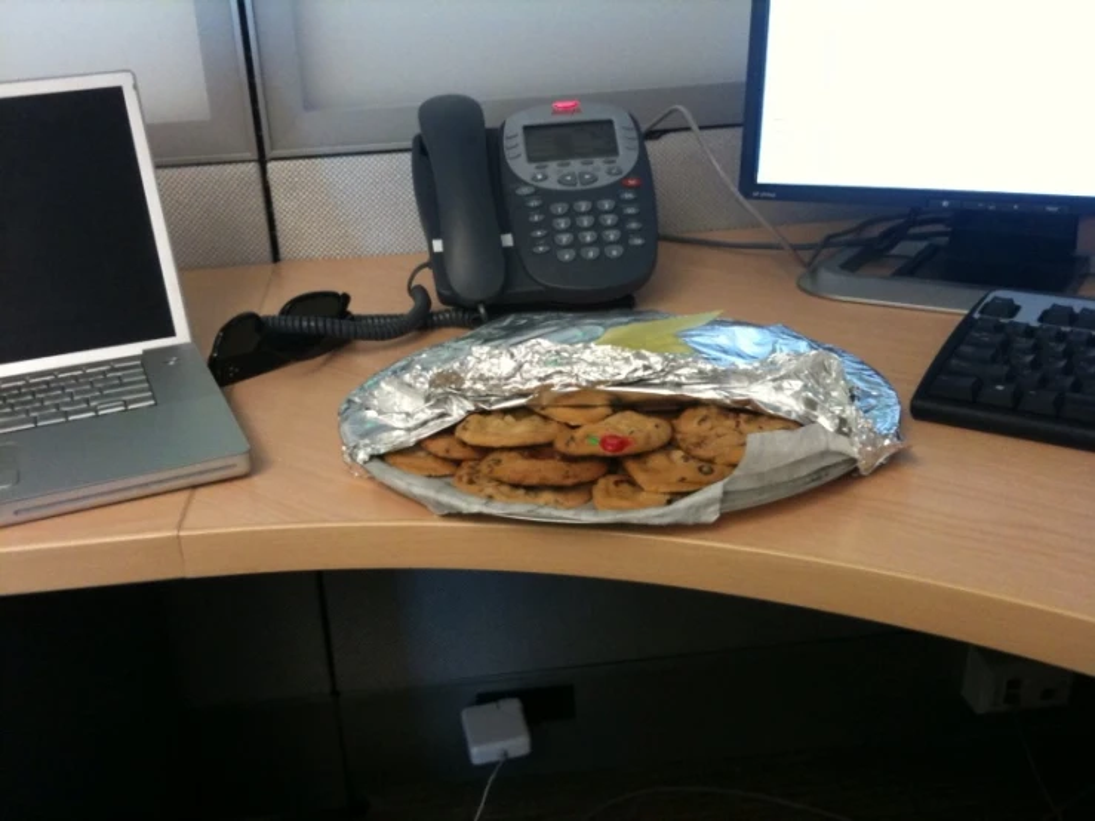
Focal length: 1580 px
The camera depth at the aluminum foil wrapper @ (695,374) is 1.12 meters.
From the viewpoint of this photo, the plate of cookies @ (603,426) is 1.09 meters away.
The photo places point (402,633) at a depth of 1.68 meters.
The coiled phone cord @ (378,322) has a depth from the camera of 1.31 meters.
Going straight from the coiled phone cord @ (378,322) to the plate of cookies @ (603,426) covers 0.29 meters.
